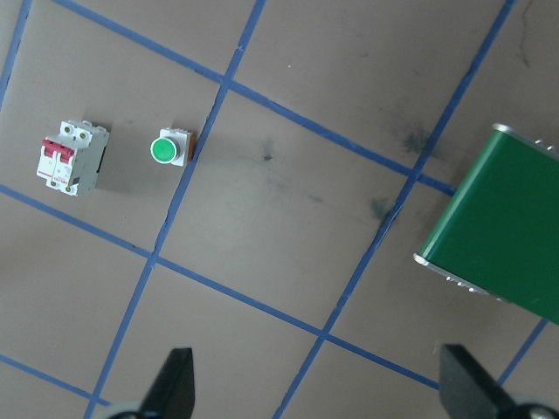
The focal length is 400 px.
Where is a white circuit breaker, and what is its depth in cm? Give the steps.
Location: (72, 153)
Opposite edges: (60, 190), (80, 121)
Size in pixels = sqrt((80 - 60)**2 + (190 - 121)**2) = 72 px
Actual size ~ 8.1 cm
Distance = focal length * actual size / size in pixels = 400 * 8.1 / 72 = 45.0 cm
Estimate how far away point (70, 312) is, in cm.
54.0
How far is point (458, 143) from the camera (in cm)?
46.6
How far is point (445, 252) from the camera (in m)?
0.42
